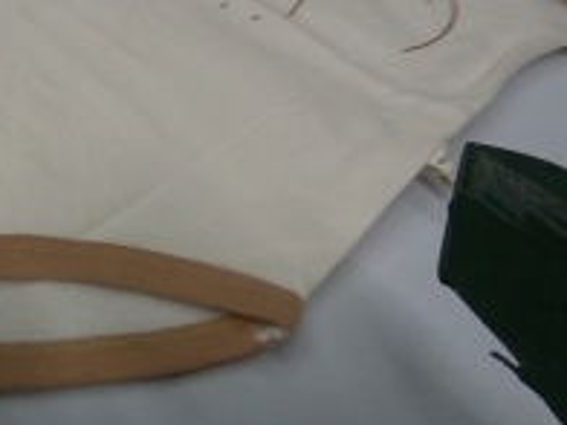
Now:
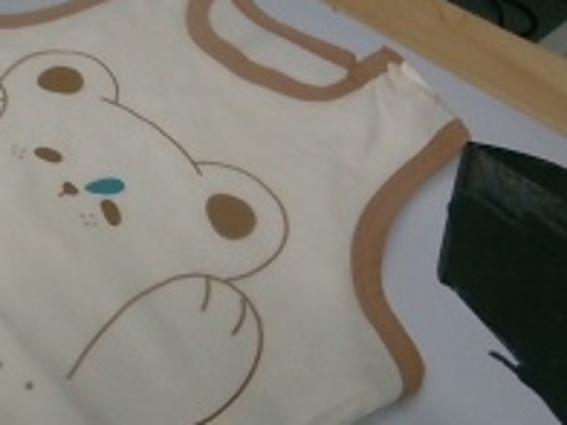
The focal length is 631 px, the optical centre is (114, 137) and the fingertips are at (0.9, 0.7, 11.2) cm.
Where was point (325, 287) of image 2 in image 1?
out of view
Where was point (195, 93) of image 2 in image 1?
out of view
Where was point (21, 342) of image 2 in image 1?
out of view
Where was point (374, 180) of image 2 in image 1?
out of view
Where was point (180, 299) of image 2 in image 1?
out of view
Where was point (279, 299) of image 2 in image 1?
out of view
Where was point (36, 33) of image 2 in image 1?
out of view
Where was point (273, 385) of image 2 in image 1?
[473, 28]
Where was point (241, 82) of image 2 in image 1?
out of view
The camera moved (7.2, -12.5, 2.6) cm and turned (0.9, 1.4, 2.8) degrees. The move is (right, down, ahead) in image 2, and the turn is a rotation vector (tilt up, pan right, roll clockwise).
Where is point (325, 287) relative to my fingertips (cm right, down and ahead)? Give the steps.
Match in image 1: out of view, so can't triangulate
Estimated depth ≈ 23.6 cm
Right of the camera = (x − centre x) × depth ÷ focal length = (325 − 114) × 23.6 ÷ 631 = 7.9 cm
Down from the camera = (y − centre y) × depth ÷ focal length = (287 − 137) × 23.6 ÷ 631 = 5.6 cm
From the fingertips = (right, down, depth) − fingertips = (7.9, 5.6, 23.6) − (0.9, 0.7, 11.2) = (7.0, 4.9, 12.4) cm
Is that point where the fingertips would close? no
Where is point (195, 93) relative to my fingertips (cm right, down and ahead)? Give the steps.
Match in image 1: out of view, so can't triangulate
Estimated depth ≈ 31.0 cm
Right of the camera = (x − centre x) × depth ÷ focal length = (195 − 114) × 31.0 ÷ 631 = 4.0 cm
Down from the camera = (y − centre y) × depth ÷ focal length = (93 − 137) × 31.0 ÷ 631 = -2.2 cm
From the fingertips = (right, down, depth) − fingertips = (4.0, -2.2, 31.0) − (0.9, 0.7, 11.2) = (3.1, -2.9, 19.8) cm
Is that point where the fingertips would close? no
